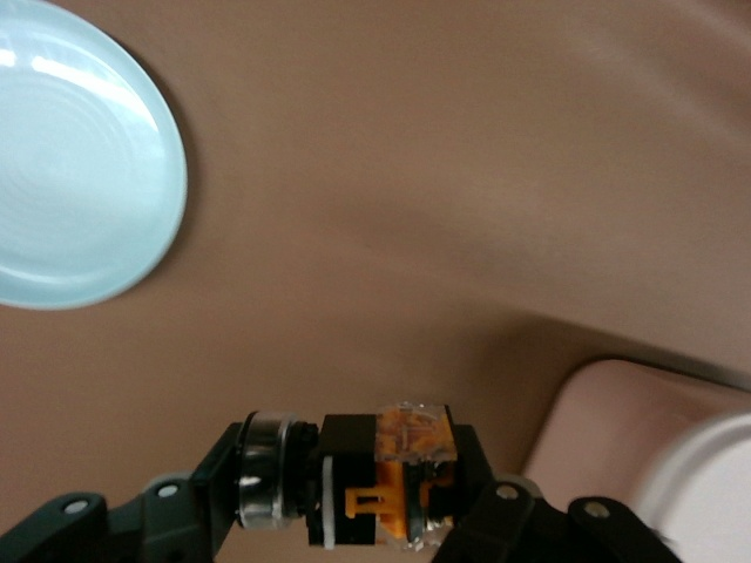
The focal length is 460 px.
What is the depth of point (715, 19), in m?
0.340
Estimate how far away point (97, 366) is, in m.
0.336
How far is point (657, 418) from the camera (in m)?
0.294
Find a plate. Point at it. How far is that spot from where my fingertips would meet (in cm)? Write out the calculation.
Where the fingertips would meet: at (350, 458), depth ≈ 16.4 cm
Plate: at (95, 175), depth ≈ 29.6 cm
Forward = object depth − fingertip depth = 29.6 − 16.4 = 13.2 cm
Right of the fingertips ≈ -17.6 cm
Down from the fingertips ≈ -13.5 cm
Straight-line distance = √(forward² + right² + down²) = √(13.2² + (-17.6)² + (-13.5)²) = 25.8 cm
